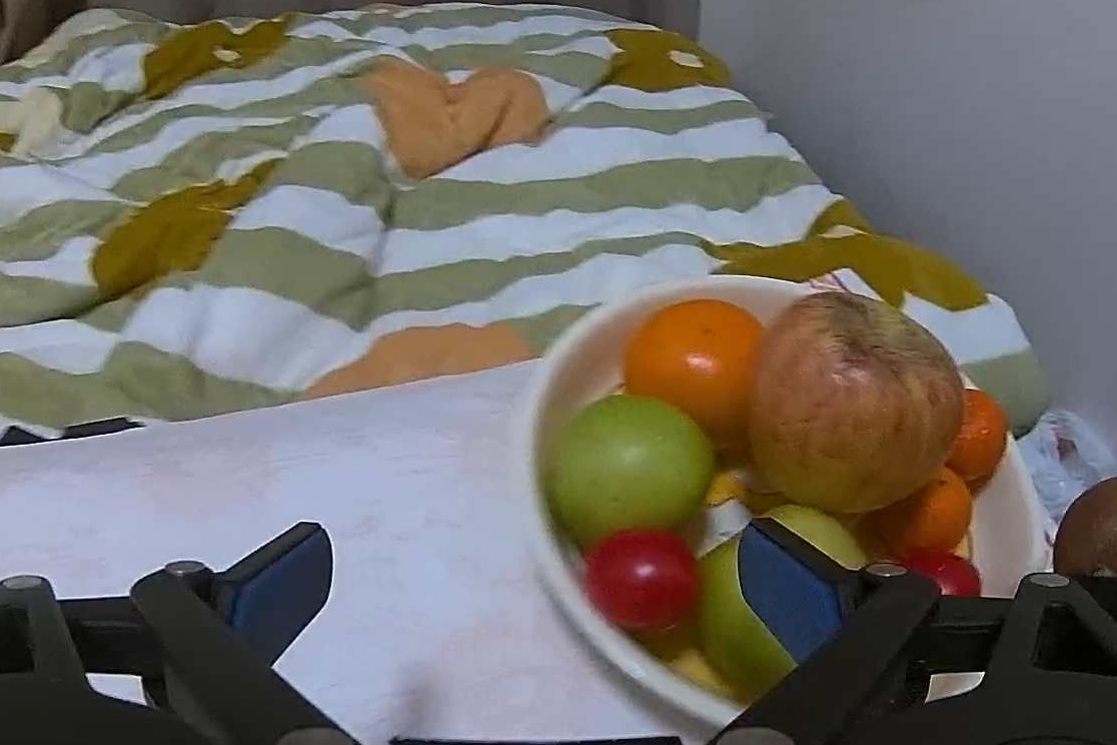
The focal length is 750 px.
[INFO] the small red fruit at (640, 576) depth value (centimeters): 19.6
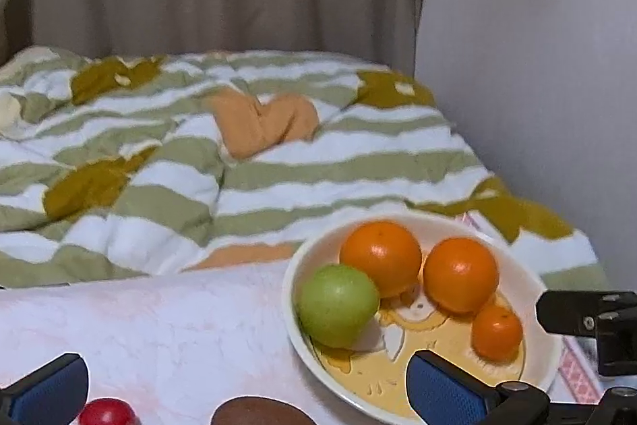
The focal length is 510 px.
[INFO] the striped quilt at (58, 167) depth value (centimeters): 81.8
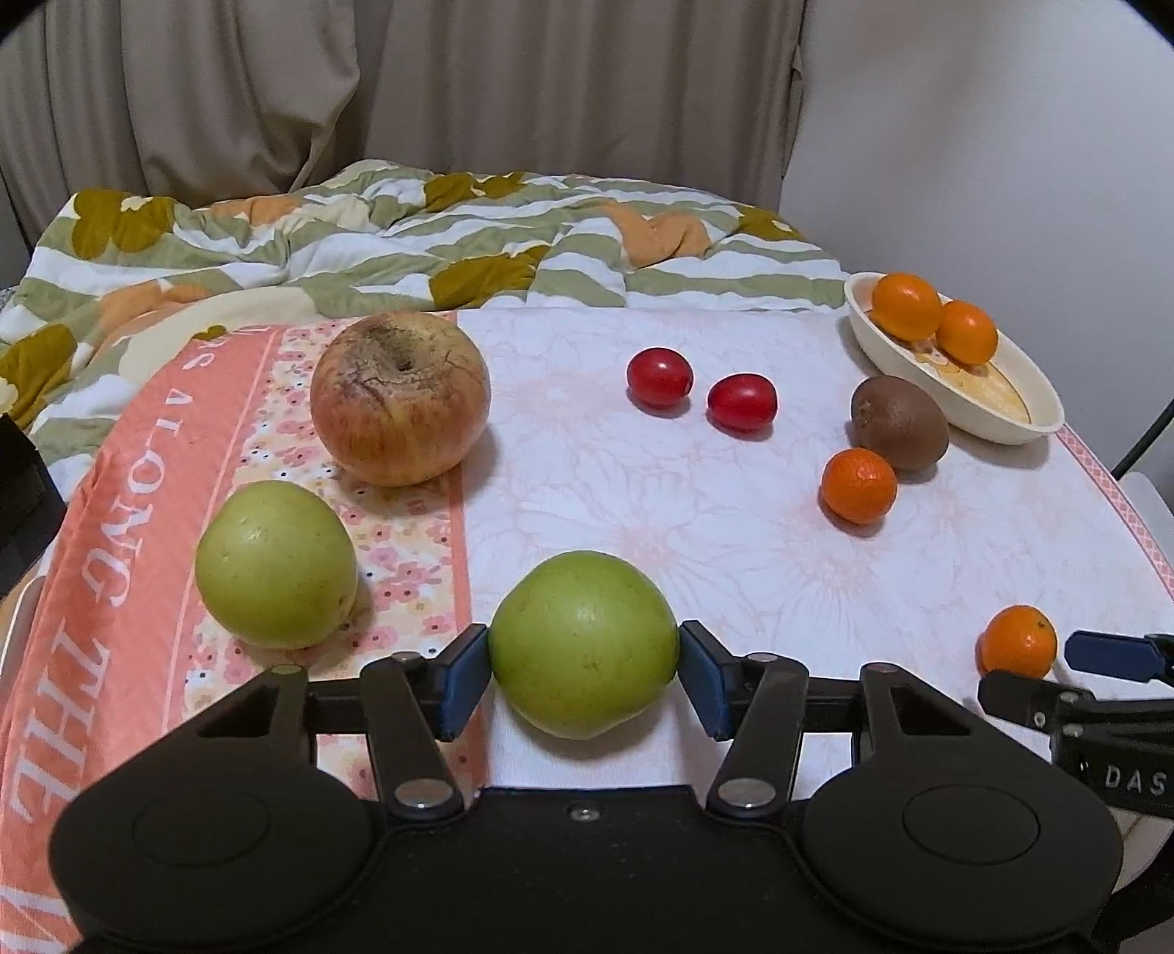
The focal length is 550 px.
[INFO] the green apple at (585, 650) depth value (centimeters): 12.8
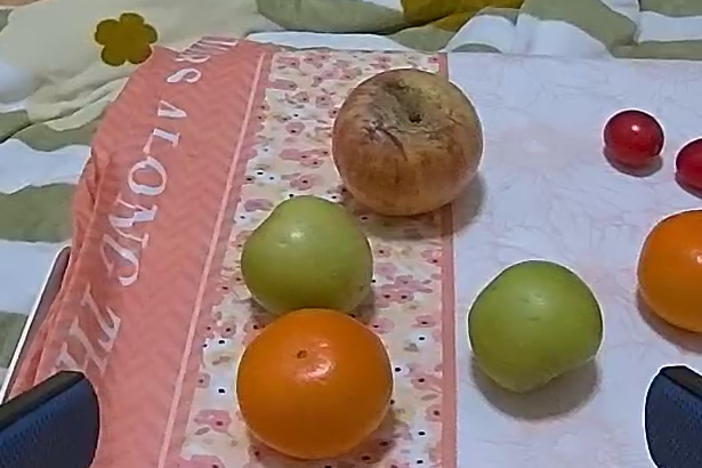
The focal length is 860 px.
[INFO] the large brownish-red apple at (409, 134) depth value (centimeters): 38.8
